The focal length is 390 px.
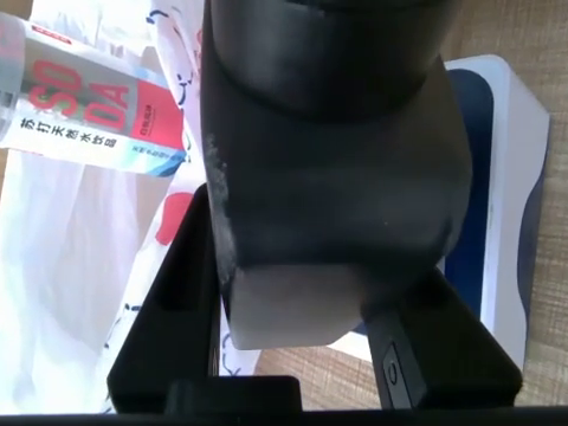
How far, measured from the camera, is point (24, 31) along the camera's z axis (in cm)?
14.9

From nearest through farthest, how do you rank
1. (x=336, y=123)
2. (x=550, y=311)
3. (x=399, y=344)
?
(x=336, y=123) → (x=399, y=344) → (x=550, y=311)

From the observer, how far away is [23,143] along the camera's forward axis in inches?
6.30

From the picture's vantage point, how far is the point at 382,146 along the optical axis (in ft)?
0.20

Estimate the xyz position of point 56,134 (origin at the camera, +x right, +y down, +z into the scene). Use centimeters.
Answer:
(-10.0, -3.5, 16.1)

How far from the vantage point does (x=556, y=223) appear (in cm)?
15.8

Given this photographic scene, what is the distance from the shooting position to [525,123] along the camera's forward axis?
0.13 m

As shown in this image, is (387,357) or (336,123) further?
(387,357)

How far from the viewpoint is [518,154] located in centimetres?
12.6

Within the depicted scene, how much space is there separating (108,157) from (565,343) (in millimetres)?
207

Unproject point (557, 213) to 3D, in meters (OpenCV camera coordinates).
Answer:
(0.105, 0.000, 0.158)

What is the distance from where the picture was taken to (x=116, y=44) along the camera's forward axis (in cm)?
27.3

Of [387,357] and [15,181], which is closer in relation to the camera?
[387,357]

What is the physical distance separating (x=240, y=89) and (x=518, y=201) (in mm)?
107

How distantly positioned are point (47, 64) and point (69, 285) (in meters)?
0.17

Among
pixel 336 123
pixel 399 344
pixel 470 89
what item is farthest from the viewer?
pixel 470 89

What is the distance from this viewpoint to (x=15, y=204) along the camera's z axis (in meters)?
0.24

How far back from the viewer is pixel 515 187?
0.409 feet

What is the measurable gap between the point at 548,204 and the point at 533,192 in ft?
0.07

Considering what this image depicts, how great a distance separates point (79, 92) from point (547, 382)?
8.69 inches

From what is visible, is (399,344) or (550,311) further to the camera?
(550,311)

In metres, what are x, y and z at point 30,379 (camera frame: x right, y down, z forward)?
(-0.169, 0.111, 0.244)

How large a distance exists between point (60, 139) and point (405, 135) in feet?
0.51
